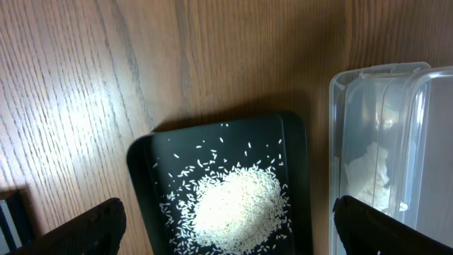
* **the black tray seen at (x=260, y=131) left-right offset (cm; positive means left):** -3.9
